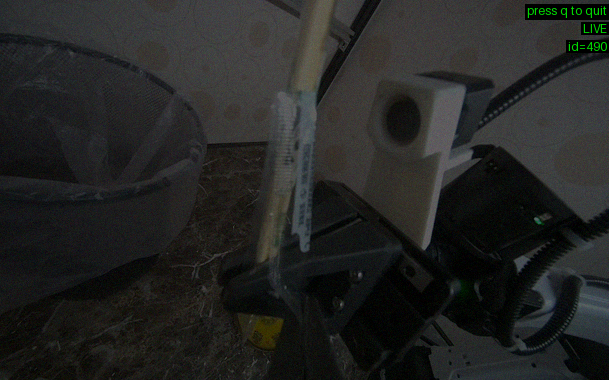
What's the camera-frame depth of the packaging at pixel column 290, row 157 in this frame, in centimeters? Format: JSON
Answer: {"estimate_cm": 7.0}
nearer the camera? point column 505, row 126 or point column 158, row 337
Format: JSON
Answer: {"estimate": "point column 158, row 337"}
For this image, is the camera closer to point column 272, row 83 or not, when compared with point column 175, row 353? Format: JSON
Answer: {"estimate": false}
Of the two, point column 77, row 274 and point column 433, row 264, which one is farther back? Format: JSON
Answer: {"estimate": "point column 77, row 274"}
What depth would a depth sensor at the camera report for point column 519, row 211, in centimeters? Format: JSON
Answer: {"estimate_cm": 13.9}
